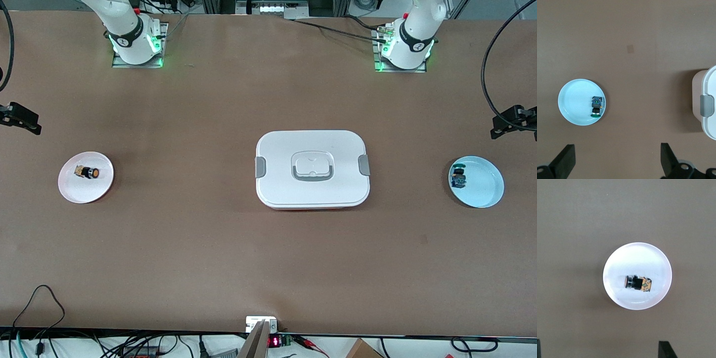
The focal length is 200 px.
(1) Quick sanity check: is the plate at (654, 256) closer than 17 centimetres to the end effector tips?
[A] No
[B] Yes
Solution: [A]
